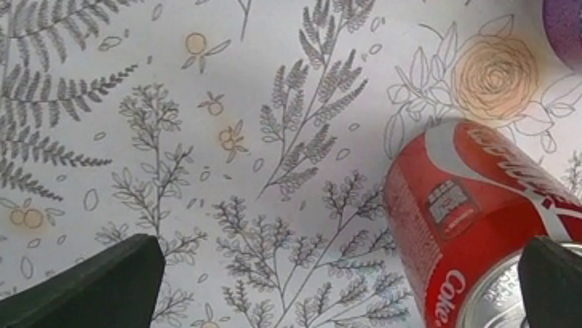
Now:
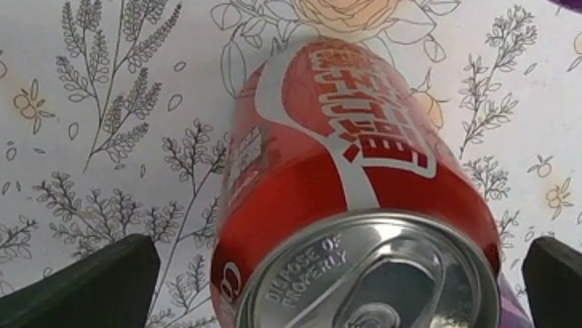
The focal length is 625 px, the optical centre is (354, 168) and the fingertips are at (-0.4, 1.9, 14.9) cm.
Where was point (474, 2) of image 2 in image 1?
out of view
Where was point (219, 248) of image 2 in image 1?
[441, 261]
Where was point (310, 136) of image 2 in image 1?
[509, 189]
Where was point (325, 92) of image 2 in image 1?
[499, 160]
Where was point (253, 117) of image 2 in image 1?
[435, 172]
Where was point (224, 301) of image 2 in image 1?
[443, 299]
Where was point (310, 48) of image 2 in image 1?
[464, 127]
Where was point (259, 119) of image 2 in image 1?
[444, 174]
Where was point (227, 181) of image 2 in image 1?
[426, 217]
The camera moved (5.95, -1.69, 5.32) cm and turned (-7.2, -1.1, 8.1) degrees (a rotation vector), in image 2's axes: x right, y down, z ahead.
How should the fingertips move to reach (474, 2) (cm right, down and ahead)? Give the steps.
Same point in image 1: out of view, so can't triangulate
Depth by eye ≈ 21.6 cm
Right of the camera = (x - centre x) · depth / focal length = (474 - 354) · 21.6 / 625 = 4.1 cm
Down from the camera = (y - centre y) · depth / focal length = (2 - 168) · 21.6 / 625 = -5.7 cm
From the fingertips = (right, down, depth) - fingertips = (4.1, -5.7, 21.6) - (-0.4, 1.9, 14.9) = (4.5, -7.6, 6.7) cm
Would closing now pinch that exact spot? no
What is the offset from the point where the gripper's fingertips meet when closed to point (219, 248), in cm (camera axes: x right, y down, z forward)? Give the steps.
Same point in image 1: (441, 261)
Lens distortion: small
With the camera's turn undone = (441, 261) rotated by (7.2, 1.1, -8.1) degrees = (459, 168)
Parallax in x = 459 - 219 = 240 px
Pixels from centre = 459 - 354 = 105 px
Depth = (focal length · move right - pixels from centre · move ahead) / parallax = (625 · 5.95 - 105 · 5.32) / 240 = (3718.75 - 558.6) / 240 = 3160.15 / 240 = 13.2 cm
Right of the camera = (x - centre x) · depth / focal length = (219 - 354) · 13.2 / 625 = -2.9 cm
Down from the camera = (y - centre y) · depth / focal length = (248 - 168) · 13.2 / 625 = 1.7 cm
From the fingertips = (right, down, depth) - fingertips = (-2.9, 1.7, 13.2) - (-0.4, 1.9, 14.9) = (-2.5, -0.2, -1.7) cm
Would closing now pinch that exact spot? maybe
